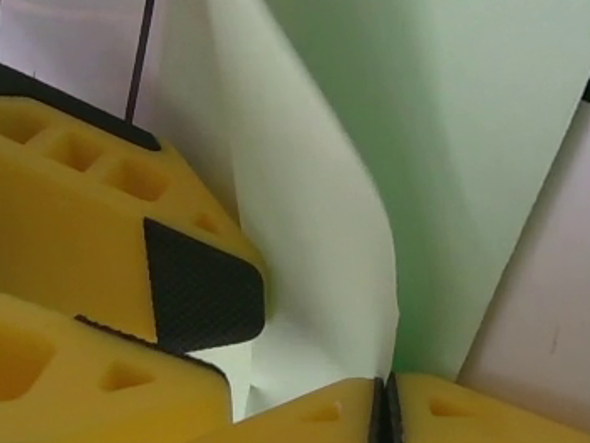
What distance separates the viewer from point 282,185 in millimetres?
110

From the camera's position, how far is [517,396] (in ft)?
0.280

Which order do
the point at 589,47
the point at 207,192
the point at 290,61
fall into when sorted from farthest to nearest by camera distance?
the point at 207,192 > the point at 290,61 > the point at 589,47

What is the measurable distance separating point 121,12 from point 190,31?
32 mm

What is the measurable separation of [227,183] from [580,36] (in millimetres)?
77

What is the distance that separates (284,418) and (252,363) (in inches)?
1.98

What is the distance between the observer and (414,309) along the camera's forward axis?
0.096 m

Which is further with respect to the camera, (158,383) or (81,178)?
(81,178)

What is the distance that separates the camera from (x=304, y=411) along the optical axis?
0.081 meters

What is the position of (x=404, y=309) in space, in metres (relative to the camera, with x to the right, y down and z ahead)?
(0.016, 0.013, 0.098)

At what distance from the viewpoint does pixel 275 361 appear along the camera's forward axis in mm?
123

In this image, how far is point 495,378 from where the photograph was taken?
3.45 inches

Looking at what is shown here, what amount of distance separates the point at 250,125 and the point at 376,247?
0.108 ft

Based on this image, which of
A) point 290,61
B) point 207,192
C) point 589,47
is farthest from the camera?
point 207,192

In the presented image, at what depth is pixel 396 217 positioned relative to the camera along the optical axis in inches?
3.82

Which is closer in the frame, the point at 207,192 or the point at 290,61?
the point at 290,61

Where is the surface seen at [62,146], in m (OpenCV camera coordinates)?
(-0.041, -0.013, 0.121)

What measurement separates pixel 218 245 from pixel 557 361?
5.8 cm

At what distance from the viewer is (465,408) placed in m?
0.079

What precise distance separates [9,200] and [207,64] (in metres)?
0.044

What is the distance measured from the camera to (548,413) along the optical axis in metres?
0.082

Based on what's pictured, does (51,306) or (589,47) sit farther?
(51,306)

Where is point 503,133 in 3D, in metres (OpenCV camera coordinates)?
(0.027, -0.011, 0.082)
